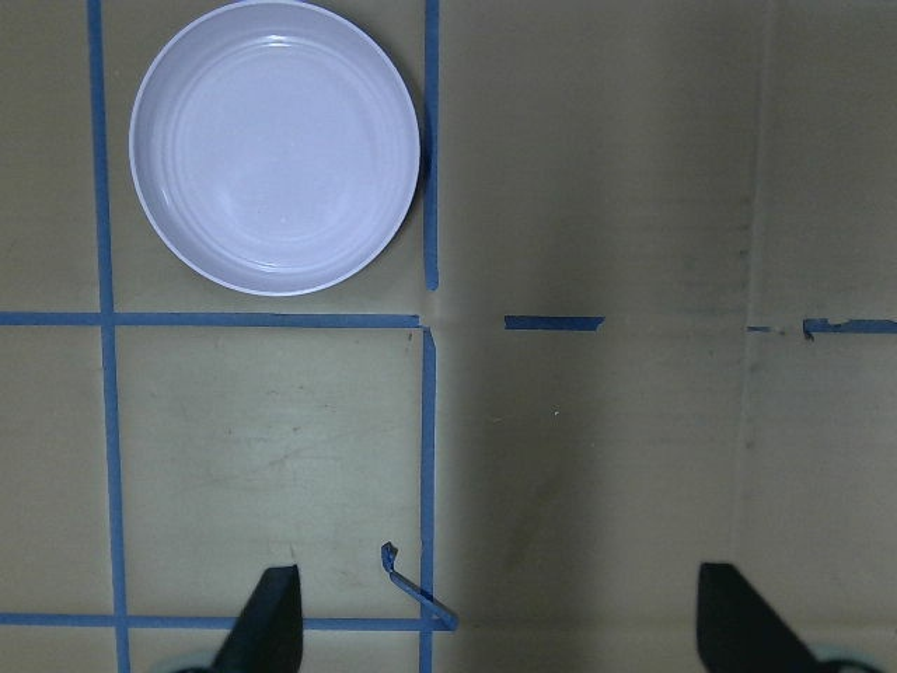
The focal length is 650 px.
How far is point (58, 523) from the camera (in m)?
0.501
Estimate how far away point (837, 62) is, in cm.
46.3
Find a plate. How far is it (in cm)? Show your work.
Position in the image: (275, 136)
Opposite edges: (129, 147), (418, 147)
Size in pixels = 418 - 129 = 289 px
Actual size ≈ 19.9 cm
Distance = focal length · actual size / size in pixels = 650 · 19.9 / 289 = 44.8 cm
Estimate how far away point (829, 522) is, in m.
0.501
